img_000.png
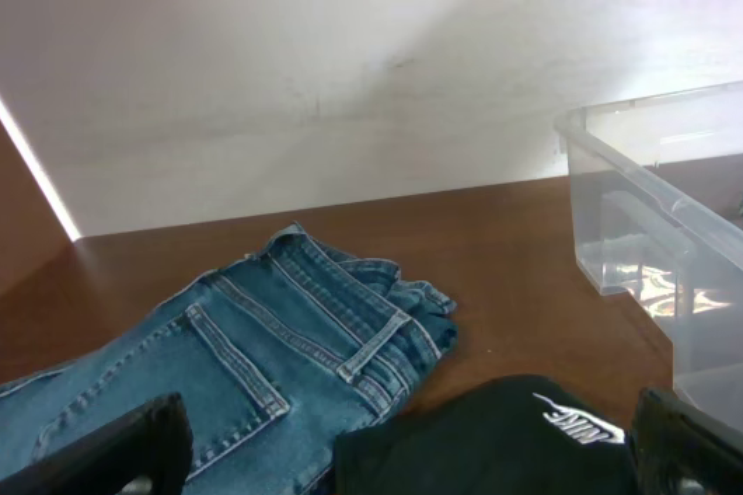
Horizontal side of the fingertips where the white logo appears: right
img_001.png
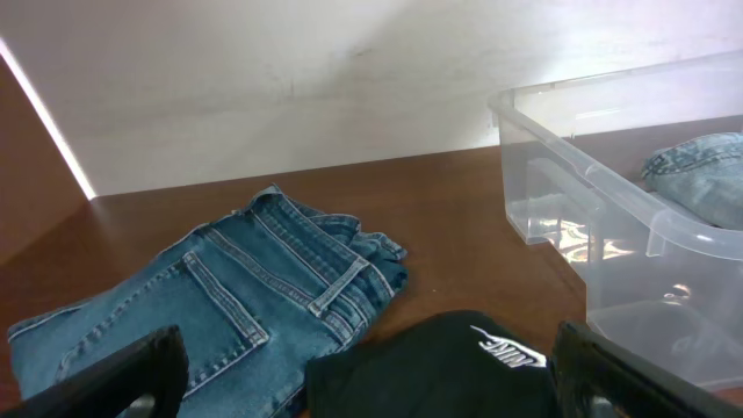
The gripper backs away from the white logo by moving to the left.
